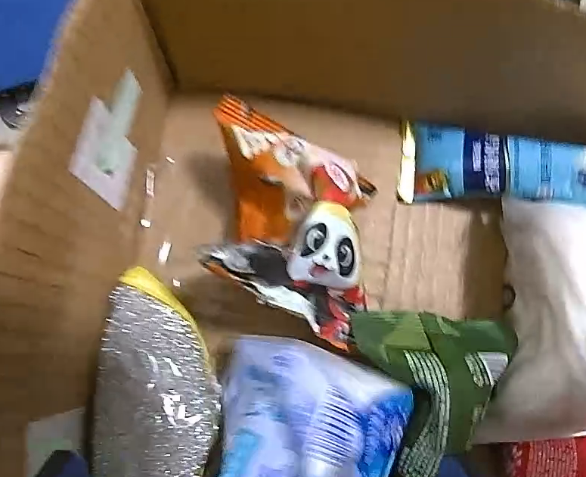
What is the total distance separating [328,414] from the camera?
0.156 meters

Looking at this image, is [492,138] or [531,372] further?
[492,138]

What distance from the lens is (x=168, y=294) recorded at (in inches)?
7.31

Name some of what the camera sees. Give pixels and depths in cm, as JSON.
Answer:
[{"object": "snack bag", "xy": [439, 399], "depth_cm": 16.0}, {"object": "cardboard box", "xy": [409, 28], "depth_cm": 17.1}, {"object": "tissue pack", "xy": [296, 475], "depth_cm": 14.8}]

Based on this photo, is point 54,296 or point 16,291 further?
point 54,296

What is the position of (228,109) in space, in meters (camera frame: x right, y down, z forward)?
(-0.026, -0.056, 0.192)

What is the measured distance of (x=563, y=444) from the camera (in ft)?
0.566

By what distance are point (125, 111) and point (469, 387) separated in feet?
0.573

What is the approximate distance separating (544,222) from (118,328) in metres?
0.188

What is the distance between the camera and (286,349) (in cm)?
16.6

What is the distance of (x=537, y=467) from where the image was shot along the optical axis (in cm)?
17.0

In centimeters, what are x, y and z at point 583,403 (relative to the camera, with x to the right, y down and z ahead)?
(12.9, 6.5, 16.5)

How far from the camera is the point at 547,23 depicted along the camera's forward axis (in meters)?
0.146

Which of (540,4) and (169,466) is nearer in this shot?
(540,4)

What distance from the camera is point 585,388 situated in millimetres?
163

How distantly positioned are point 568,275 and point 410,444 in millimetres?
98

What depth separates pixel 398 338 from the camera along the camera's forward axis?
0.173 meters

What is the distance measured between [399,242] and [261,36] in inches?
4.57
